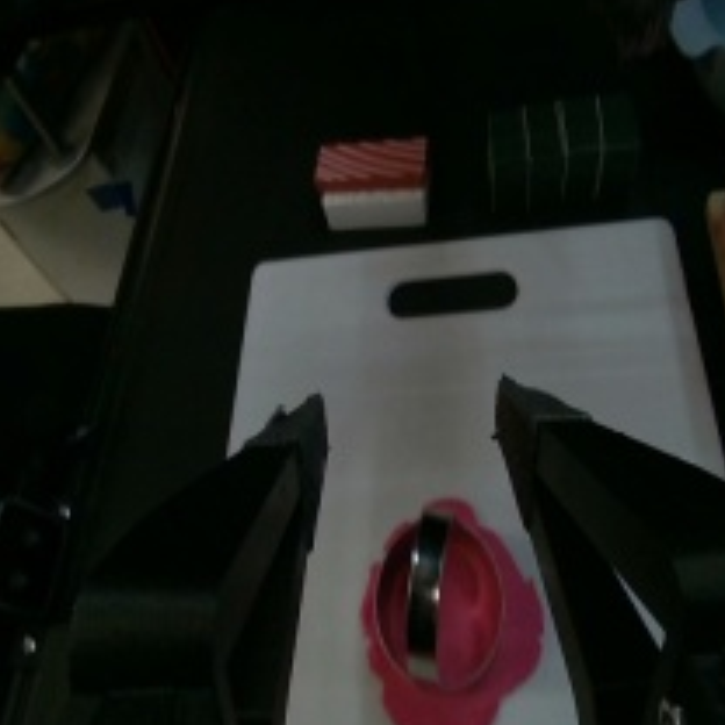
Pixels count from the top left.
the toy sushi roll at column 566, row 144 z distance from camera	32.7 centimeters
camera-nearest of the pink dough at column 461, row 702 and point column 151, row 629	point column 151, row 629
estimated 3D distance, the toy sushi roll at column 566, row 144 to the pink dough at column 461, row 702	24.4 centimeters
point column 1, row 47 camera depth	57.5 centimeters
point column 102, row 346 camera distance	38.5 centimeters
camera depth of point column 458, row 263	34.5 centimeters
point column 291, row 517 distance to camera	11.1 centimeters
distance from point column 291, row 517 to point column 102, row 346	32.2 centimeters
